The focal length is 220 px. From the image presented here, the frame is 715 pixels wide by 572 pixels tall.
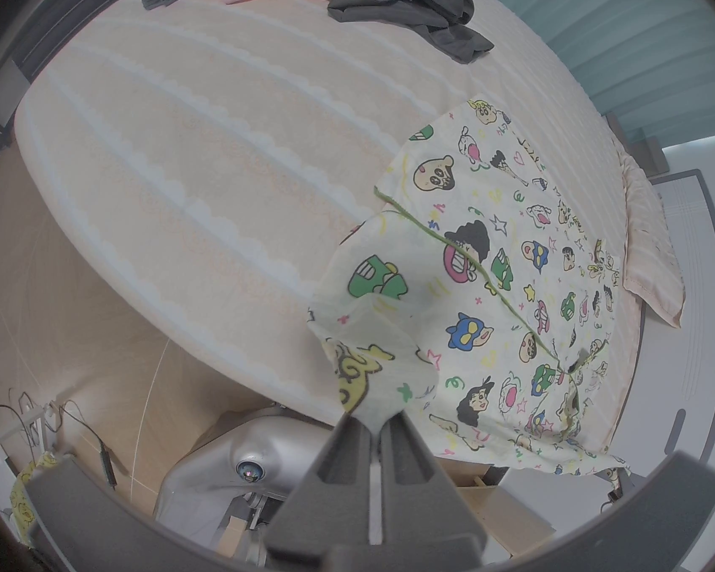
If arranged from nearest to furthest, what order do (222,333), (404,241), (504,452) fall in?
(222,333)
(404,241)
(504,452)

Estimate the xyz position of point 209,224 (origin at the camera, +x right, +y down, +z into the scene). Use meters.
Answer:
(-0.113, -0.046, 0.147)

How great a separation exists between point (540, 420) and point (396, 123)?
0.45 m

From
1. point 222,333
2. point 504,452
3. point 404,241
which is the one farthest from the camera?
point 504,452

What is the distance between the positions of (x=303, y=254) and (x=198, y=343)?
11.0cm

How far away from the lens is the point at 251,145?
6.09 inches

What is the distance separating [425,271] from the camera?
0.18 meters

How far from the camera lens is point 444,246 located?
18.7 centimetres

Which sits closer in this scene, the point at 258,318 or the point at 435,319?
the point at 258,318

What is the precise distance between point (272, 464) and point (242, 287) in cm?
33.5

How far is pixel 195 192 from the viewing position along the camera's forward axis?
0.14 metres

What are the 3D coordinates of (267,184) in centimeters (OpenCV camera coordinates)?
(-7.2, -7.9, 15.8)

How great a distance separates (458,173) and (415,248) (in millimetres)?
99

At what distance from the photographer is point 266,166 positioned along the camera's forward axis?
15.8cm

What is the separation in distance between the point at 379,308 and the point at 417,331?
0.04 m

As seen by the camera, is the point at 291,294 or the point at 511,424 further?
the point at 511,424

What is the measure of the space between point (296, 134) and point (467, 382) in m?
0.29

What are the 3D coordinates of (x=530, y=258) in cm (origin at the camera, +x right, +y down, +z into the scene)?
(21.4, -3.4, 22.3)

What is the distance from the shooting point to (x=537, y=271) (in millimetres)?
226

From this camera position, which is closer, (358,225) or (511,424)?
(358,225)

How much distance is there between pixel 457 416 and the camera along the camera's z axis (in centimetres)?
19.6

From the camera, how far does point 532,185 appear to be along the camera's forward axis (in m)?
0.23

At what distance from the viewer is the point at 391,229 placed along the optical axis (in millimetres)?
177
